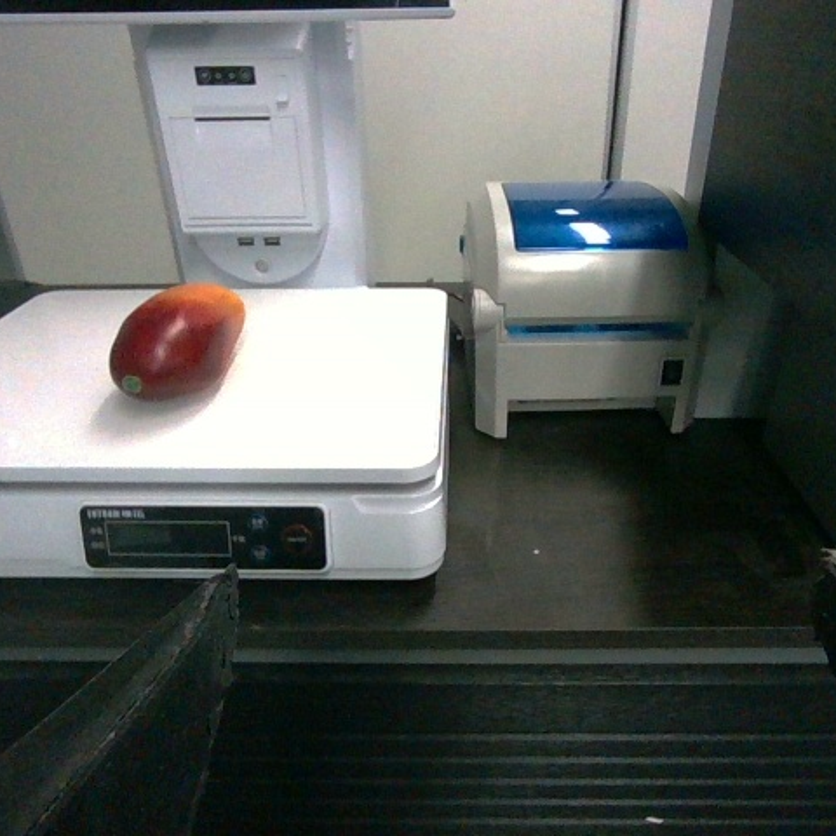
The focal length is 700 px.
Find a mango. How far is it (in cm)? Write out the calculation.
Position in the image: (176, 340)
Edges: (114, 343), (237, 343)
Apparent size = 237 − 114 = 123 px
Physical size ≈ 6.9 cm
Depth = focal length × physical size / apparent size = 700 × 6.9 / 123 = 39.3 cm
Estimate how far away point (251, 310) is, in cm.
55.7
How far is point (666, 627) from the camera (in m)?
0.384
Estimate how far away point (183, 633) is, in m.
0.084
